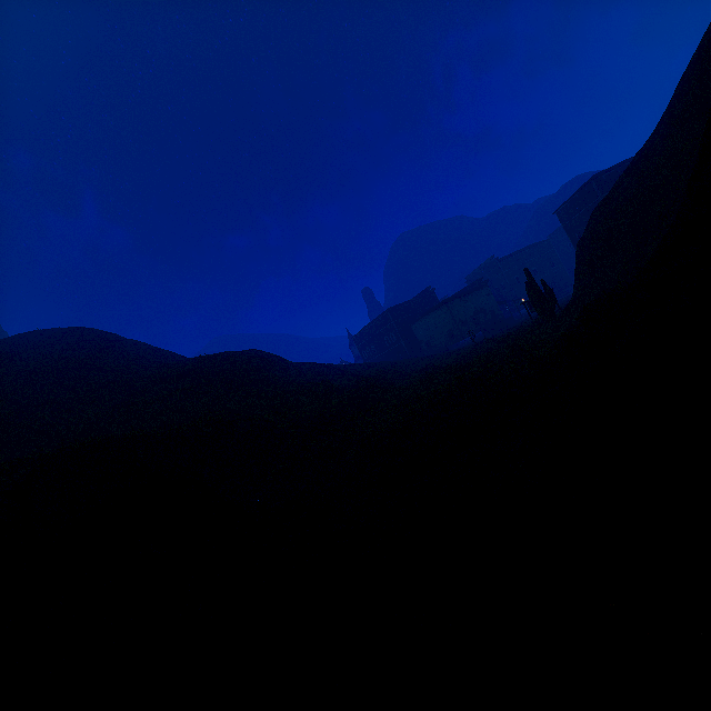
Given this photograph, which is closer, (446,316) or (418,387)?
(418,387)

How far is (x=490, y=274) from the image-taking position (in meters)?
71.9

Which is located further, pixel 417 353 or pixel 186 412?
pixel 417 353

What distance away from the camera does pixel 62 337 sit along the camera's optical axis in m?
37.6

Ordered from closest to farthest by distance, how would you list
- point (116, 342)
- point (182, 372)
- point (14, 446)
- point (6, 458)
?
point (6, 458) → point (14, 446) → point (182, 372) → point (116, 342)

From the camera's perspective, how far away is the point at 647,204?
1605 cm

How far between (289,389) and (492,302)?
43.6m

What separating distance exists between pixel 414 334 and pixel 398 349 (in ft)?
13.0

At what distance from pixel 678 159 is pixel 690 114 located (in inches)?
116

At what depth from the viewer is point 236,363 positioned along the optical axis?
30.0 metres

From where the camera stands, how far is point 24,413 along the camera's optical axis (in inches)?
851

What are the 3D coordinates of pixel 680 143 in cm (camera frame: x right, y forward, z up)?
(1413, 1545, 920)

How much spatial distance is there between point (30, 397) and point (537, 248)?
252ft

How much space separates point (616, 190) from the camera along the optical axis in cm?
2052

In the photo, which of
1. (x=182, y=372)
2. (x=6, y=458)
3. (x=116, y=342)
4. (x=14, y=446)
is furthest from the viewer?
(x=116, y=342)

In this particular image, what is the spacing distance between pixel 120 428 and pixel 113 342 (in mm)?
22396

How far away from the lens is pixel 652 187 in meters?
15.7

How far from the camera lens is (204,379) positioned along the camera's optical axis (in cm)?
2689

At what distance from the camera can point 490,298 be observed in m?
58.0

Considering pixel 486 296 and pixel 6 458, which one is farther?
pixel 486 296

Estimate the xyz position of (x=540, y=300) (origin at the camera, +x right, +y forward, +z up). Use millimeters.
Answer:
(12455, 23938, 3703)

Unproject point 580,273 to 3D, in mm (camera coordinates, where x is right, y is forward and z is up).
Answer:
(14139, 22344, 5132)

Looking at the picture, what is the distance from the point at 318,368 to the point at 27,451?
26.9 metres
